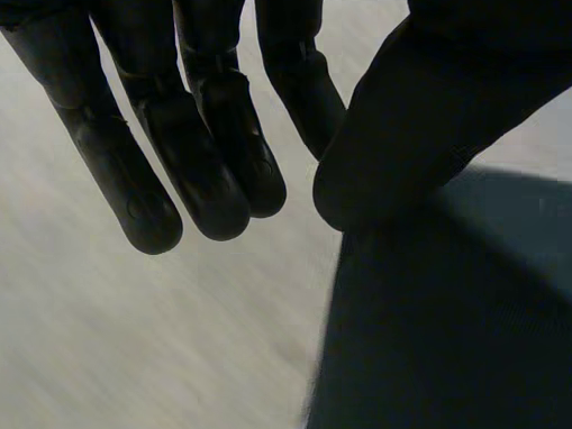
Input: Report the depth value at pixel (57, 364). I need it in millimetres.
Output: ~522 millimetres
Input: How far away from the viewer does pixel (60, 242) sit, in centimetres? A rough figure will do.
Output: ~54 centimetres
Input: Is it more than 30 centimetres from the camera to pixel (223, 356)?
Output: yes
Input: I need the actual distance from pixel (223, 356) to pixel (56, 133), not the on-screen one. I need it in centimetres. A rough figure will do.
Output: ~36 centimetres
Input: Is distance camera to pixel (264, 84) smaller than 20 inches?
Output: no
